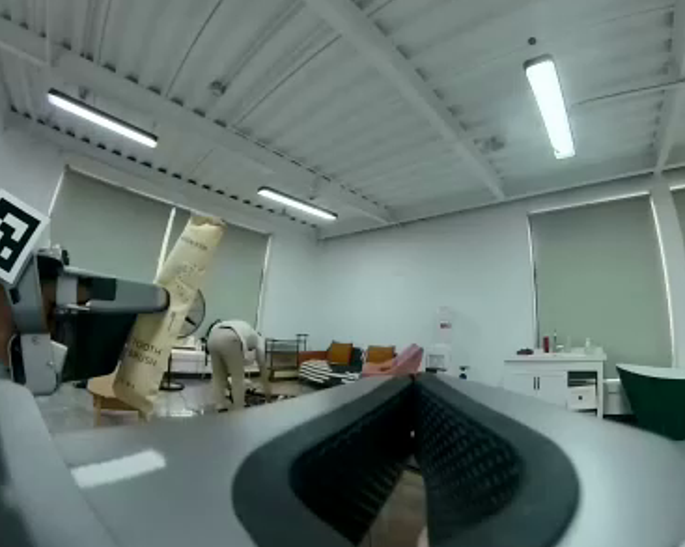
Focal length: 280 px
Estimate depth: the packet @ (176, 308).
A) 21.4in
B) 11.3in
B

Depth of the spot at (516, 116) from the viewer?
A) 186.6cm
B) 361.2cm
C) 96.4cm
A

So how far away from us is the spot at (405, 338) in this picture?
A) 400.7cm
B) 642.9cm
A

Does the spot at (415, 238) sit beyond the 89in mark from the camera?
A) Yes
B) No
A

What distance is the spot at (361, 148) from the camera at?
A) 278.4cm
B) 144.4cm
A

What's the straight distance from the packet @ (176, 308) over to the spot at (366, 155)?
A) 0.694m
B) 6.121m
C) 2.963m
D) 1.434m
C

